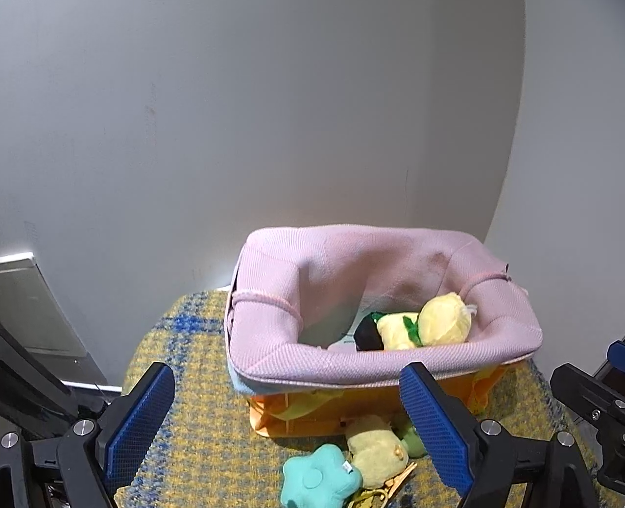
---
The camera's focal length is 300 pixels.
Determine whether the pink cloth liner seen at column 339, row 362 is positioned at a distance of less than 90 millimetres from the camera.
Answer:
no
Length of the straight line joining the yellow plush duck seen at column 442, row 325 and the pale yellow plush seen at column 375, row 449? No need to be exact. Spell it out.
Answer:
one hundred thirty-three millimetres
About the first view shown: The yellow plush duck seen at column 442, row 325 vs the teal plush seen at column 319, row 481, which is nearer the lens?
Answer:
the teal plush
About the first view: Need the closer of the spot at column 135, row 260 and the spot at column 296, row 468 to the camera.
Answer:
the spot at column 296, row 468
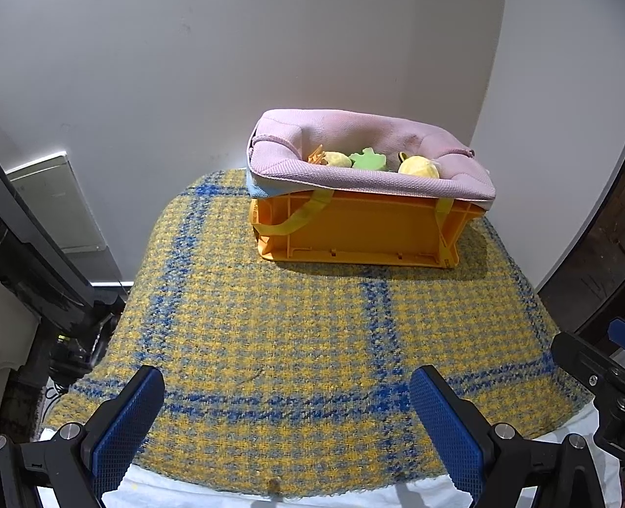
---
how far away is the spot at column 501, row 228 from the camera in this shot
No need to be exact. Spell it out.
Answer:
four hundred eighty-four millimetres
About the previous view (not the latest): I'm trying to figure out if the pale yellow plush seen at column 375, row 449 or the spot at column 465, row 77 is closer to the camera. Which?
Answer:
the pale yellow plush seen at column 375, row 449
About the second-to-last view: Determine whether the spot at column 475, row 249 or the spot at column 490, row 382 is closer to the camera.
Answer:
the spot at column 490, row 382
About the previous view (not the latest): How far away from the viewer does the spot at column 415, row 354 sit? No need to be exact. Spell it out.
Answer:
two hundred ten millimetres
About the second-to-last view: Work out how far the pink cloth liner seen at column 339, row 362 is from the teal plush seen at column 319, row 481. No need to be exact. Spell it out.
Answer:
one hundred fifteen millimetres
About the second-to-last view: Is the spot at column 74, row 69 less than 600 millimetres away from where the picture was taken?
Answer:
yes
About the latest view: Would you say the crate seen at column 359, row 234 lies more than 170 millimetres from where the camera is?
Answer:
yes
